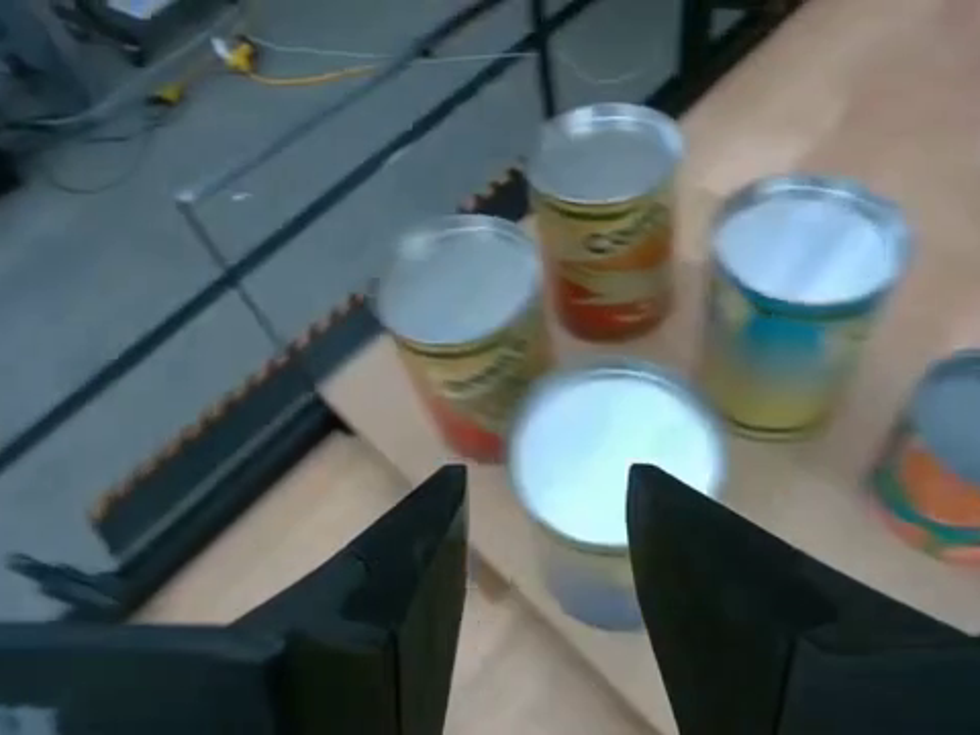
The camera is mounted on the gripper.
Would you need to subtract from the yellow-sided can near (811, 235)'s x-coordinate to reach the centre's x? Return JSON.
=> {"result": "yes"}
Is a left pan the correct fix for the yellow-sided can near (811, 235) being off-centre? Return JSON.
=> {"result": "no"}
